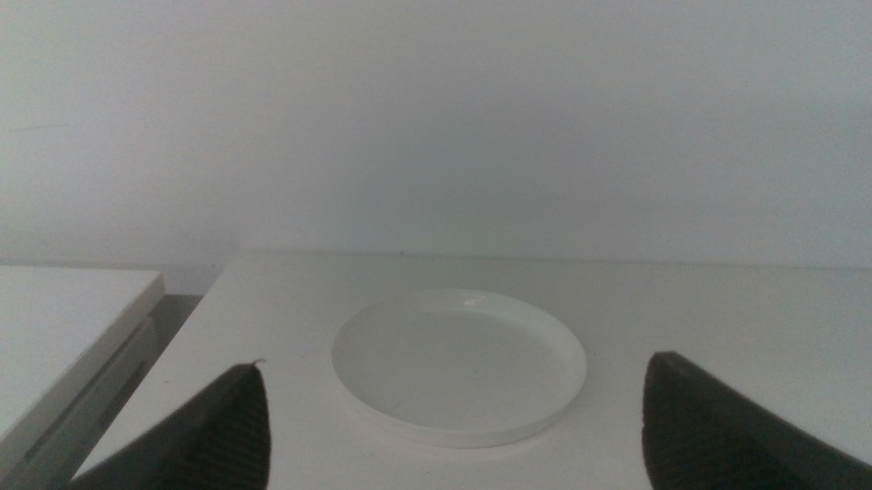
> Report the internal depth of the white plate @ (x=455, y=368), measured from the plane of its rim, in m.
0.015 m
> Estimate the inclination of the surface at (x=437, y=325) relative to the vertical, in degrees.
88°
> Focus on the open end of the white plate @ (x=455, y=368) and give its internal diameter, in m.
0.183 m
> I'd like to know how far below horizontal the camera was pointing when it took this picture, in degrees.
23°
